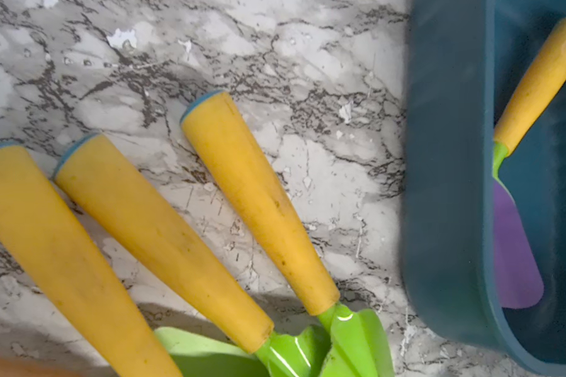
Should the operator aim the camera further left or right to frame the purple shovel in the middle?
right
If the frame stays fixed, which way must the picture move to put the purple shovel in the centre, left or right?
left
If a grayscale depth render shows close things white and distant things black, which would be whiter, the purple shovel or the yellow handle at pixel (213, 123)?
the yellow handle
